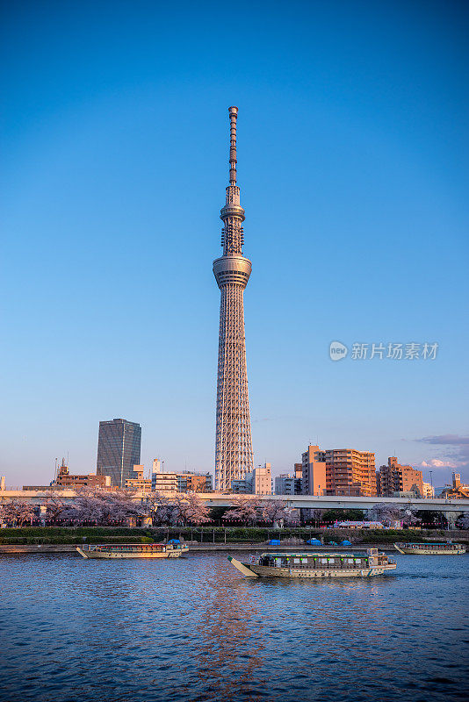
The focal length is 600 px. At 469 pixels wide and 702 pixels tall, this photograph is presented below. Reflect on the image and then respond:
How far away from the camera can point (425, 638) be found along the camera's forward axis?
40.5 meters

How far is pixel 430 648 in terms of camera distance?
37.8m

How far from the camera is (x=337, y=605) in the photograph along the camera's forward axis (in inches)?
2066

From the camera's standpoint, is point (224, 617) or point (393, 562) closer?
point (224, 617)

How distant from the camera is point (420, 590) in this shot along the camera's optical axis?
6247 cm

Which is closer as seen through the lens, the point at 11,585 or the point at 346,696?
the point at 346,696

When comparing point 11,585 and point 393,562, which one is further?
point 393,562

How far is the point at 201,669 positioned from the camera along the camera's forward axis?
32812 millimetres

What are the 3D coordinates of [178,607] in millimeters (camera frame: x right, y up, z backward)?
(-4614, -21254, -49875)

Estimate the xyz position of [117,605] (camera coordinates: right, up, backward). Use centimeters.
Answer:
(-986, -2139, -5072)

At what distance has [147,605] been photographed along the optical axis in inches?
1989

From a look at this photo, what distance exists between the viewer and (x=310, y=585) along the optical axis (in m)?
64.9

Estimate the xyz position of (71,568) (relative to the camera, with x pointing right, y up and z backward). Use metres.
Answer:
(-20.44, -27.27, -75.62)

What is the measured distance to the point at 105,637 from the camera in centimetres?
3972

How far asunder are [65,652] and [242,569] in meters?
34.7

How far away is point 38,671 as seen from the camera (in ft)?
106

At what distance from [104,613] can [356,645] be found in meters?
20.0

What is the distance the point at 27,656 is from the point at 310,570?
4122cm

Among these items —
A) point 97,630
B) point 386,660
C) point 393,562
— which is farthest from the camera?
point 393,562

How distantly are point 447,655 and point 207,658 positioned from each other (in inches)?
566

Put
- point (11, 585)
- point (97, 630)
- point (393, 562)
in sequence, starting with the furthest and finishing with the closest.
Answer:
point (393, 562) > point (11, 585) > point (97, 630)

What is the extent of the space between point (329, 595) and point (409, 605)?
8.12 m

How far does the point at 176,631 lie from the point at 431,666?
1700cm
